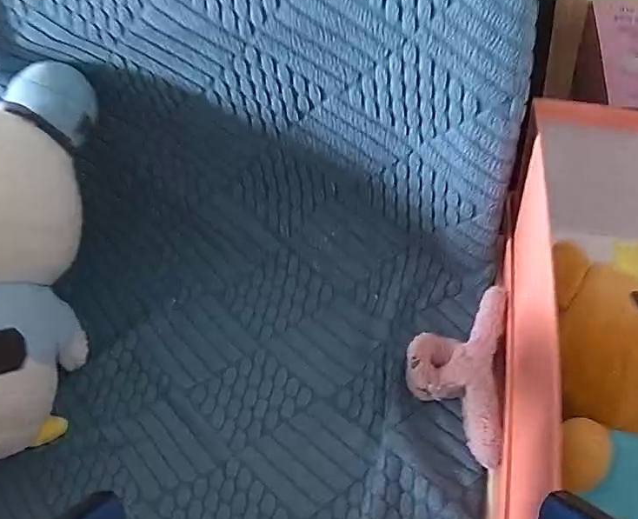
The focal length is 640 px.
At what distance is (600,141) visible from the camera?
1.200 ft

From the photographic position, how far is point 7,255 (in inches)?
13.34

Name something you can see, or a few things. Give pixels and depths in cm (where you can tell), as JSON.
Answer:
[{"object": "brown bear plush", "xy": [627, 371], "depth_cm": 27.7}, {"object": "pink box", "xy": [522, 415]}]

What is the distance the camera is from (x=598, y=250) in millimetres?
425

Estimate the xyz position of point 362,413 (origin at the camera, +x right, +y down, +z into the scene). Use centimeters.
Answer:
(2.7, 9.2, 37.6)

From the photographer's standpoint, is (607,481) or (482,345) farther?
(482,345)

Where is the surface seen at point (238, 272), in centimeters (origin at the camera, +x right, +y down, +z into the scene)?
(-5.7, 0.9, 45.3)

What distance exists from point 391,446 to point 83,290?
0.247 meters

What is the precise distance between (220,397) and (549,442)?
223mm

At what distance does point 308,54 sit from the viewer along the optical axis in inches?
13.73

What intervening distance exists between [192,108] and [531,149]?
213 millimetres

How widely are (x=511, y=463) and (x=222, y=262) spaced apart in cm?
25.1

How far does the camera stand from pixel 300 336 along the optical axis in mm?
415

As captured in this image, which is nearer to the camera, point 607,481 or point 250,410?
point 607,481

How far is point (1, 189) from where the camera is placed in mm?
334

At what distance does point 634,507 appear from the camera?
0.812 ft

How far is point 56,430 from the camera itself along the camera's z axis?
0.375 meters

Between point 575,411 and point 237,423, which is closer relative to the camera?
point 575,411
